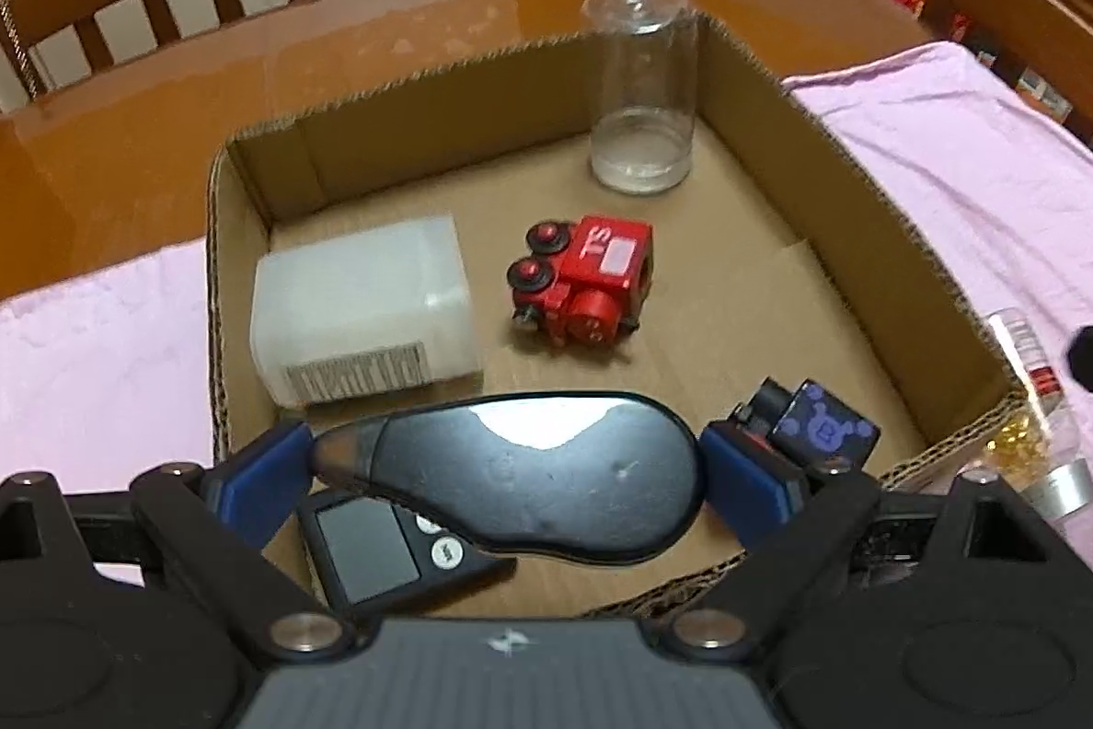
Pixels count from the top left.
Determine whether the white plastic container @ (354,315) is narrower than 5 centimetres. No
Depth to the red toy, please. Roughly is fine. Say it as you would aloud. Twenty-six centimetres
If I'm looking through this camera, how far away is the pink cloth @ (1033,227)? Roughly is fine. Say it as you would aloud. Thirty centimetres
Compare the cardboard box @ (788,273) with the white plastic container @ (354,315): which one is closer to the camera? The white plastic container
